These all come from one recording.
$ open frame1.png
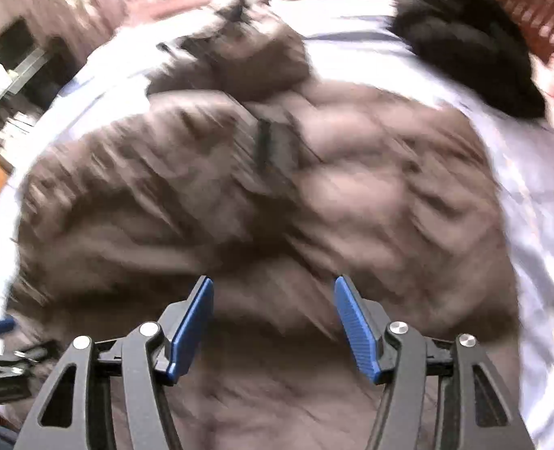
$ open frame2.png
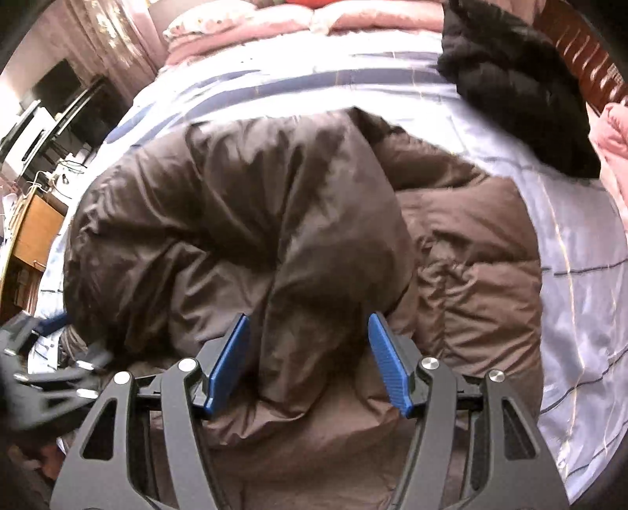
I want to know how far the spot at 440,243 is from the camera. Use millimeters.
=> About 167 millimeters.
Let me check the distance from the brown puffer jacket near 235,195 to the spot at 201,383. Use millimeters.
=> About 115 millimeters.
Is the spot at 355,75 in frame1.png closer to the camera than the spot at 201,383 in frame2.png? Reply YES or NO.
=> NO.
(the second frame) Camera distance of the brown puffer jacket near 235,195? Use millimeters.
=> About 147 millimeters.
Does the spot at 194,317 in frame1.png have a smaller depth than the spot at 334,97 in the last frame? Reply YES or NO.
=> YES.
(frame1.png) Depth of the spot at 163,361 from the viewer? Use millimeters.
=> About 61 millimeters.
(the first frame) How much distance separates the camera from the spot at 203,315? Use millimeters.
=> About 98 millimeters.
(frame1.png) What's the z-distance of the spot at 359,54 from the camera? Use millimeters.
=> About 407 millimeters.
